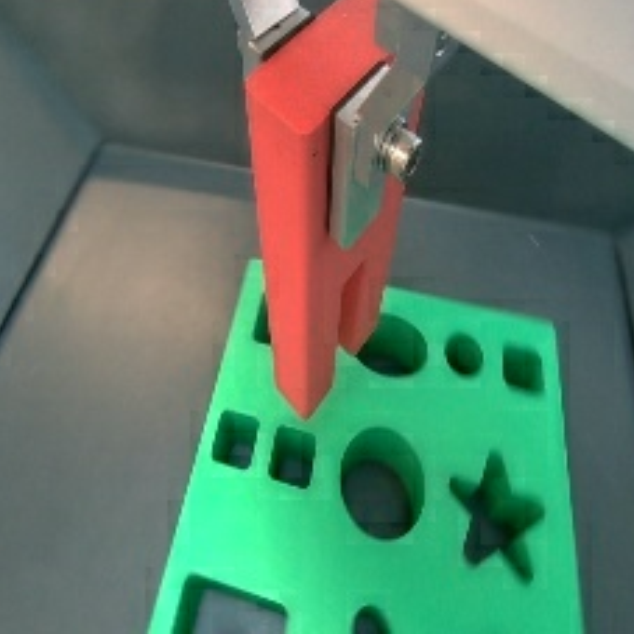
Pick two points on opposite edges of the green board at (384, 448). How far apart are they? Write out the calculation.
Real size ≈ 23.5 cm
Edge pixels: (199, 448), (565, 448)
Apparent size = 565 - 199 = 366 px
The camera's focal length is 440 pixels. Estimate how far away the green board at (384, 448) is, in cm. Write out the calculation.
Distance from the camera = focal length × real size / apparent size = 440 × 23.5 / 366 = 28.3 cm
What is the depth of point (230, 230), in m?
0.433
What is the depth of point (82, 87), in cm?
46.7
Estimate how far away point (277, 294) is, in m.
0.170
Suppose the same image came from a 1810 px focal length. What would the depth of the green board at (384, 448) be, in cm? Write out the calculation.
Distance from the camera = focal length × real size / apparent size = 1810 × 23.5 / 366 = 116.2 cm
